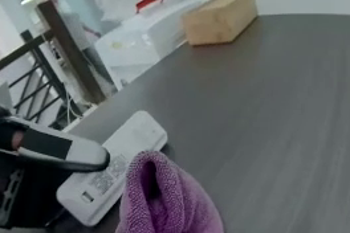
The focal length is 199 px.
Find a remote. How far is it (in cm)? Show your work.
Position in the image: (113, 167)
Edge pixels: (71, 213), (158, 124)
Size in pixels = sqrt((158 - 71)^2 + (213 - 124)^2) = 124 px
True size: about 12.4 cm
Depth = focal length * true size / size in pixels = 199 * 12.4 / 124 = 19.9 cm
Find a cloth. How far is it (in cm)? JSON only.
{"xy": [158, 223], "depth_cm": 9.7}
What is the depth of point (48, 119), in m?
2.30
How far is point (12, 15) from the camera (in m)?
3.11
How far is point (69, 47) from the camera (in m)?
1.80
